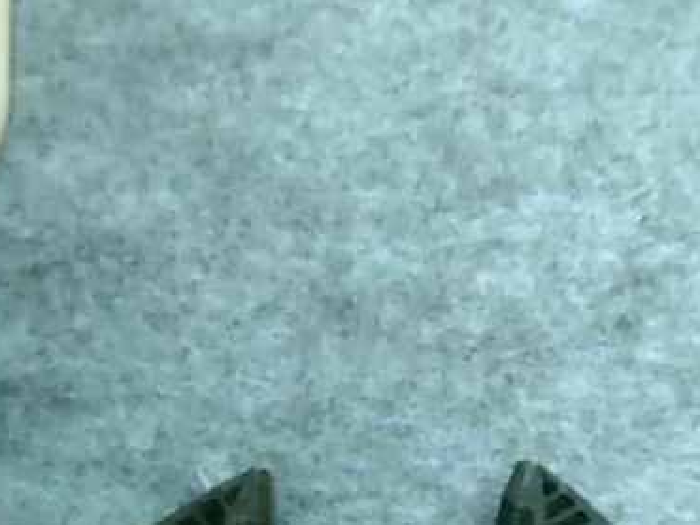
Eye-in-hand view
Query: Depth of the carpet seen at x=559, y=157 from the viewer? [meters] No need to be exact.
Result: 0.13 meters.
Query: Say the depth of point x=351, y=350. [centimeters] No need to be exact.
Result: 13 centimeters.
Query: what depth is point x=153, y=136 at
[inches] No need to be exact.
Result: 5 inches.
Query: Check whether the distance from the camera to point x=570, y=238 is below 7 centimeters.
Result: No.
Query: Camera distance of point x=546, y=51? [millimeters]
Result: 135 millimeters.
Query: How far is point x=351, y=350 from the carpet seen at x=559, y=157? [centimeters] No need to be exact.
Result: 4 centimeters.
